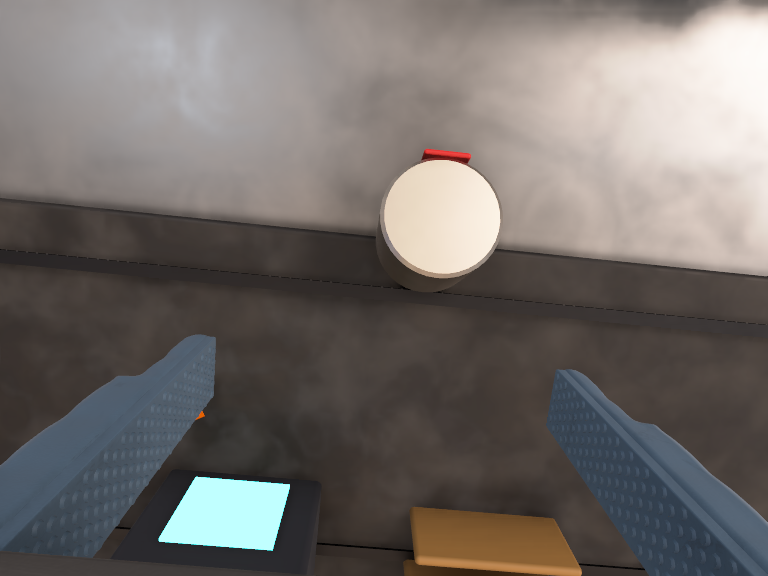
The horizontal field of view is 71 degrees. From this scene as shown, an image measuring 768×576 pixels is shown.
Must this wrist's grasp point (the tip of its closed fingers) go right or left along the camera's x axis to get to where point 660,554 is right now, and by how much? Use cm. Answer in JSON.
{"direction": "right", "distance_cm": 6.5}

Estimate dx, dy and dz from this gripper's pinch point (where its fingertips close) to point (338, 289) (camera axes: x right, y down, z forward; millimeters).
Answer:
(-28, -35, 121)

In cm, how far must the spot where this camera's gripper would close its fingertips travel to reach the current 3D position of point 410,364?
13.6

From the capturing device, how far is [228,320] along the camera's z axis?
13.06 inches

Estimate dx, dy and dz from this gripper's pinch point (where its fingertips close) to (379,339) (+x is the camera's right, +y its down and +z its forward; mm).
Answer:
(-3, -4, 131)

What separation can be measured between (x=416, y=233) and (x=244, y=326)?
5.28 inches

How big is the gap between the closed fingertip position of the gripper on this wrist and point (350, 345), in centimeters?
13.3

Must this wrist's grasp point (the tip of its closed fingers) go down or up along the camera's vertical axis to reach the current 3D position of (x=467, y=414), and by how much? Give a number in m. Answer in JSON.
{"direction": "down", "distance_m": 0.046}

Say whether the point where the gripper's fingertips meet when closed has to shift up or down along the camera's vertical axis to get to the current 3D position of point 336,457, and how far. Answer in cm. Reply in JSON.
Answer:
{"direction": "down", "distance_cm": 7.5}

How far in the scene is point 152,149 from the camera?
0.321 metres

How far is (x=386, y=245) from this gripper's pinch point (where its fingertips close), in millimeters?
85

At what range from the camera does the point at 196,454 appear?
349 millimetres

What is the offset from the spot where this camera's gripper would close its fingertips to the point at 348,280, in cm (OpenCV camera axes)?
(-2.2, -4.1, 12.3)

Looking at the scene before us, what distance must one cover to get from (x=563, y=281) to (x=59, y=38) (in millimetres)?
330

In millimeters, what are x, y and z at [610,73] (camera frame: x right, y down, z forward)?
(134, -127, 317)

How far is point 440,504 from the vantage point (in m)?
0.359

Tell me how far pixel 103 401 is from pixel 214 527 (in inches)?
7.47

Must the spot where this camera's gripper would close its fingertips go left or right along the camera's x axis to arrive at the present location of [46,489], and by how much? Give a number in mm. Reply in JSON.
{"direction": "left", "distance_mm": 64}

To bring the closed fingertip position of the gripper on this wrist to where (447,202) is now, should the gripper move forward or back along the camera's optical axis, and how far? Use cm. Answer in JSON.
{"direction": "forward", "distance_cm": 6.1}

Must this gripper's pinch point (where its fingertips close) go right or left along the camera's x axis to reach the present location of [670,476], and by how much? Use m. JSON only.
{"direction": "right", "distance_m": 0.070}
